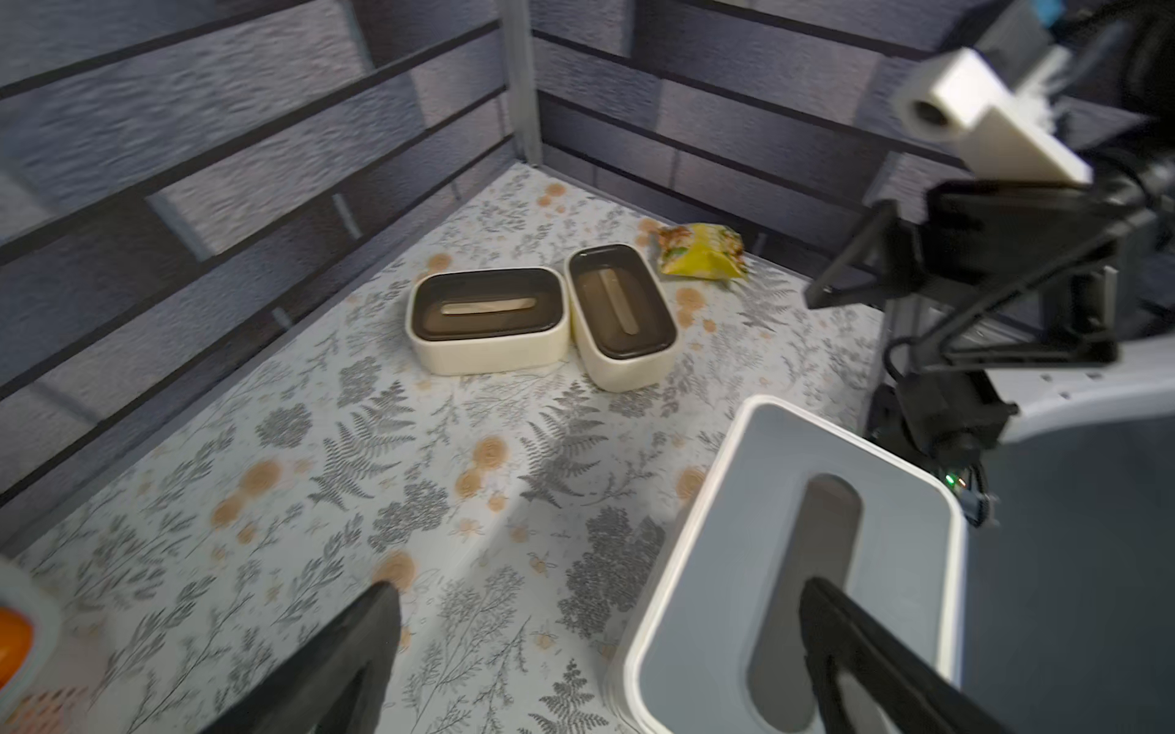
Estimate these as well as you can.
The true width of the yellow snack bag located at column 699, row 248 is 0.088 metres.
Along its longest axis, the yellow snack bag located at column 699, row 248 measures 0.128 metres.
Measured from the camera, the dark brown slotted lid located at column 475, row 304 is 0.526 metres away.
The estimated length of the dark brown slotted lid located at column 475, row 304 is 0.186 metres.
